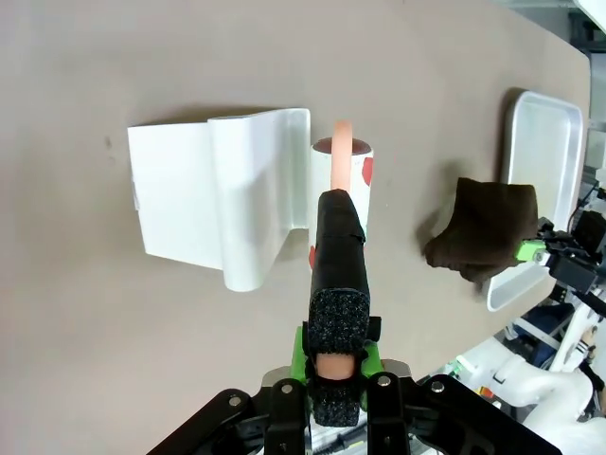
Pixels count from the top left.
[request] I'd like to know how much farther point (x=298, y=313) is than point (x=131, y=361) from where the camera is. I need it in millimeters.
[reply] 70
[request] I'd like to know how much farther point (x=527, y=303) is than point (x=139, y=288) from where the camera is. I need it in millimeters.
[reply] 400
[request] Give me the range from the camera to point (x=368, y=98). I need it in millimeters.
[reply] 308
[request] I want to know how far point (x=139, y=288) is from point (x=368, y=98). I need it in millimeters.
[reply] 273
